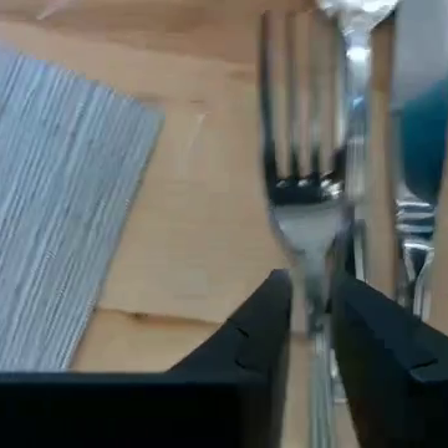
Q1. To keep a tool well away from the fork at (311, 207), on which side of the silver utensil at (429, 113) should it wait, left or right in the image?
a) left
b) right
A1. b

Q2. In a mirror-image copy of the picture, is the fork at (311, 207) farther left than the silver utensil at (429, 113)?
a) yes
b) no
A2. b

Q3. In which direction, left or right, would the placemat at (20, 143) travel across the frame if it were taken away from the middle?
a) left
b) right
A3. a

Q4. Poking the placemat at (20, 143) so it moves toward the image's vertical centre line: right or left side?
a) right
b) left
A4. b

